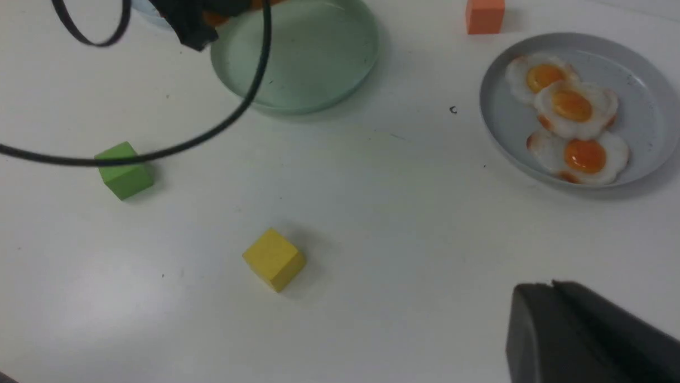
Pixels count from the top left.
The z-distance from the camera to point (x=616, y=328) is 9.4 cm.
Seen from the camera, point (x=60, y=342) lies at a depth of 44.5 cm.
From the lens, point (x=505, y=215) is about 48.9 cm away.
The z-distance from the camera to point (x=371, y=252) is 47.6 cm.
